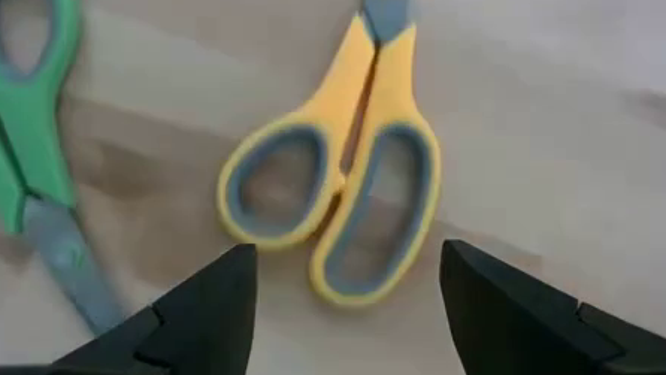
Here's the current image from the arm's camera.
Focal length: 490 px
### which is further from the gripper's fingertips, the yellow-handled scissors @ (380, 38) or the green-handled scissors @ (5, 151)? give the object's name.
The green-handled scissors.

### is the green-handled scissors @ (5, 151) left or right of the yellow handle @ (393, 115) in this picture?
Left.

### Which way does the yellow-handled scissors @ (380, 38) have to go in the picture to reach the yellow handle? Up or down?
Down.

